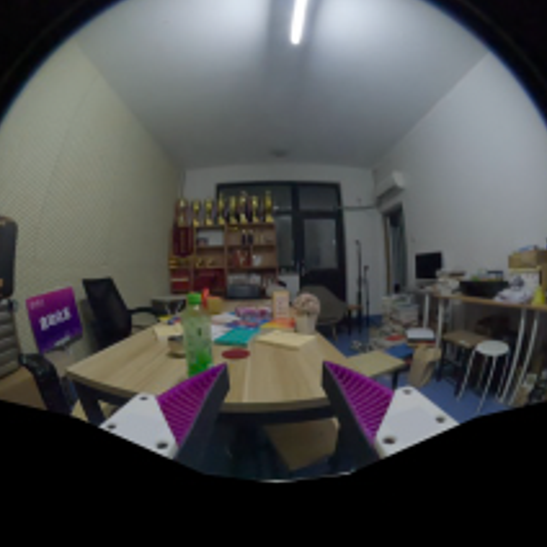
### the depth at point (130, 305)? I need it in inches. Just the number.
87.8

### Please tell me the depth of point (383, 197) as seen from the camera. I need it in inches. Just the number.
138.3

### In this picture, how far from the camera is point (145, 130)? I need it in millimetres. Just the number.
2101

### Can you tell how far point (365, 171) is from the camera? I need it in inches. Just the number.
148.8

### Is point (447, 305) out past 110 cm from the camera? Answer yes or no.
yes

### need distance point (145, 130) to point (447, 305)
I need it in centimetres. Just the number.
418.2

